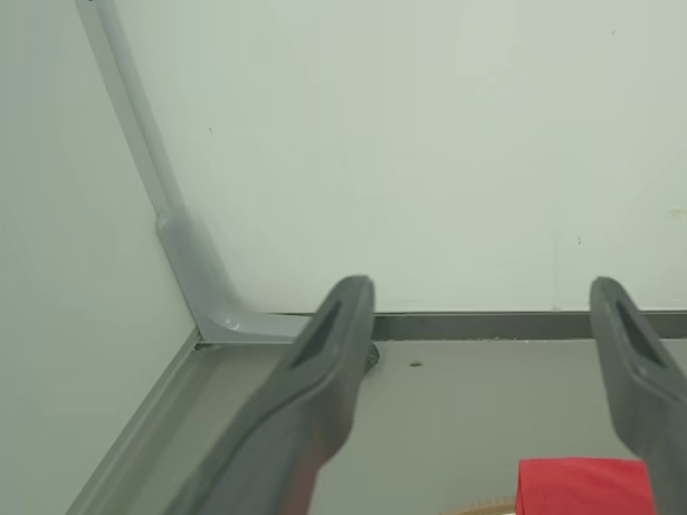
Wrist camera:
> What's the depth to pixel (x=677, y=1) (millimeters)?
Approximately 464 mm.
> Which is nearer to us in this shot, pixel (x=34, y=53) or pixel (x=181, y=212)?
Pixel (x=34, y=53).
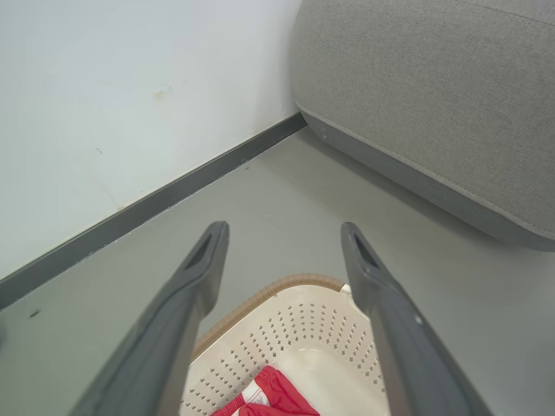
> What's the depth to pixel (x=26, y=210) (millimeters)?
Approximately 390 mm.
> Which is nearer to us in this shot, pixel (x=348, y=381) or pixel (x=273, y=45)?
Pixel (x=348, y=381).
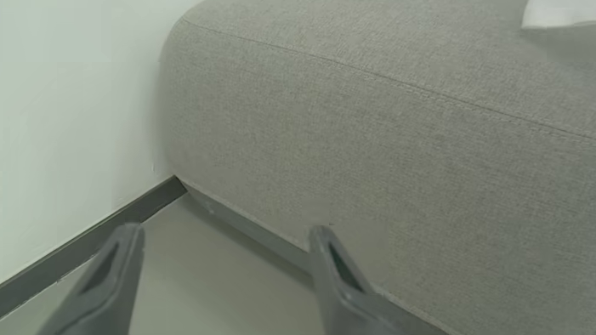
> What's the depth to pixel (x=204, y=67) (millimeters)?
Approximately 462 mm.
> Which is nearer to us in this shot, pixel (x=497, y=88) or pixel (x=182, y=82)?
Pixel (x=497, y=88).
